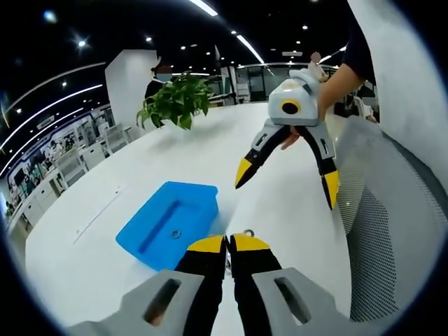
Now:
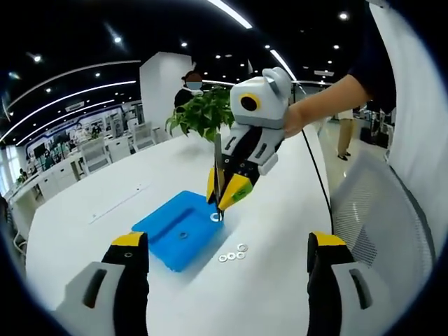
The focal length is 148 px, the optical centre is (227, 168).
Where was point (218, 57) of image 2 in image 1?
[183, 48]
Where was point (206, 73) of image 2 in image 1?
[172, 66]
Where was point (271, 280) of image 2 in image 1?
[290, 265]
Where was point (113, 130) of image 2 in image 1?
[85, 139]
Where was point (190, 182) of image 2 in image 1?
[168, 172]
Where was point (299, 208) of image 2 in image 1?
[295, 181]
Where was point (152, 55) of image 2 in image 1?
[117, 55]
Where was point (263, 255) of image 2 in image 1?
[273, 239]
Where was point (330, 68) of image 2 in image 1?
[298, 49]
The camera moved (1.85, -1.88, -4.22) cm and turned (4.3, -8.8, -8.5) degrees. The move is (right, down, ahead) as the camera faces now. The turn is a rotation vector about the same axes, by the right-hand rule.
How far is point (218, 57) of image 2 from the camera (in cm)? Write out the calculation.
Same point in image 1: (183, 48)
Lens distortion: too large to triangulate
Estimated depth ~ 342.6 cm
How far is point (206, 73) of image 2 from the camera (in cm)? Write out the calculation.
Same point in image 1: (172, 66)
Lens distortion: too large to triangulate
Estimated depth ~ 417.7 cm
